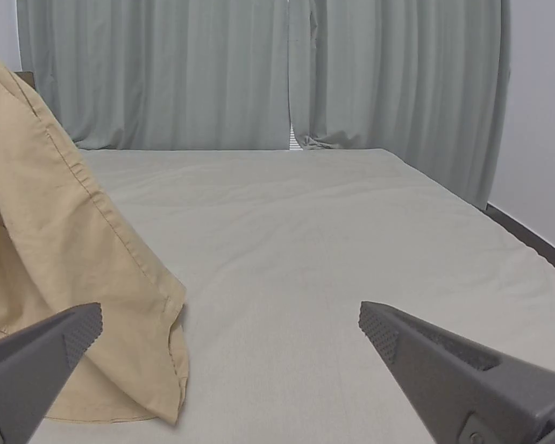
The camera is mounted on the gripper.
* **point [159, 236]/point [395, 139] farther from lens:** Point [395, 139].
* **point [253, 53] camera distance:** 1.19 m.
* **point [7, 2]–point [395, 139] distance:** 2.33 m.
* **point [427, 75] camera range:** 1.28 m.
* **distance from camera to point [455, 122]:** 1.40 m.
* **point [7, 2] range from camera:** 0.74 m.
